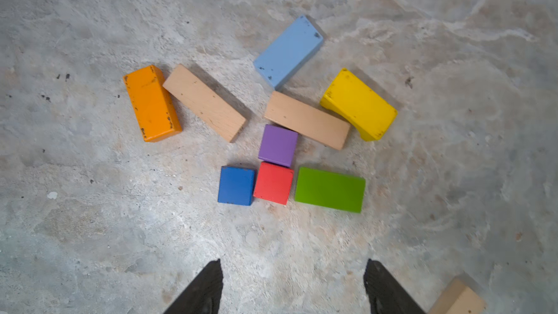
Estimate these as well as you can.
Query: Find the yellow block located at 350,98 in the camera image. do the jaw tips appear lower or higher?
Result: lower
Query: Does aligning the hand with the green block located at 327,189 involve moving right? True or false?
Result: true
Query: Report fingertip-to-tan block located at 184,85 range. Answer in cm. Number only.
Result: 16.9
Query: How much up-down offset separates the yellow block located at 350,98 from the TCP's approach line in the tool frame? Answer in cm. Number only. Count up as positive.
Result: +4.5
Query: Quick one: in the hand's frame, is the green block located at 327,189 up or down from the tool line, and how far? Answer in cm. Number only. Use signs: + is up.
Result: -2.5
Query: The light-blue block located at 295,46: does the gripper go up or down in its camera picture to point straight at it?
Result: up
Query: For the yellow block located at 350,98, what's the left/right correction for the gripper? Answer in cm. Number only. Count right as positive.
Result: +5.0
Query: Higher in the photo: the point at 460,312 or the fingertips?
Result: the fingertips
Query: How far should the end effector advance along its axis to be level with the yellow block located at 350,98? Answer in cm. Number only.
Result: 11.2
